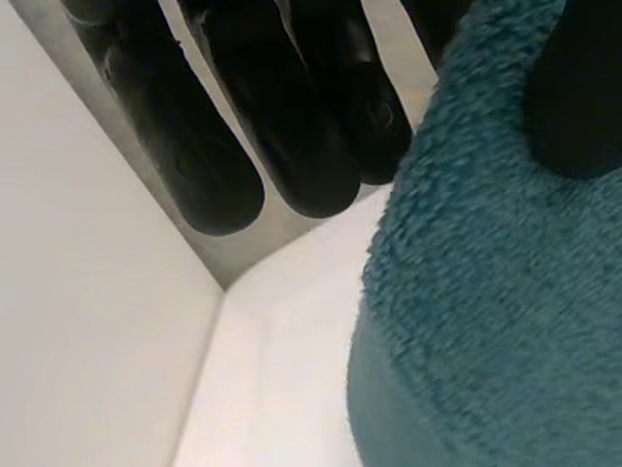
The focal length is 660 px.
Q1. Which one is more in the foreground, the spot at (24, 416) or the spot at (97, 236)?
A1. spot at (24, 416)

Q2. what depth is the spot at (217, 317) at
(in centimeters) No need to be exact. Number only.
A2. 65

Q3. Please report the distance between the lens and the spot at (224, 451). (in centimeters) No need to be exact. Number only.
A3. 42

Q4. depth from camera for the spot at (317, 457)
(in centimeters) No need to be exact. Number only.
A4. 35

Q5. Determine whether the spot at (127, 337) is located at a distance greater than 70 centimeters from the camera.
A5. No.

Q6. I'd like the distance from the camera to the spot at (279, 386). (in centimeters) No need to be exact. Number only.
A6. 45

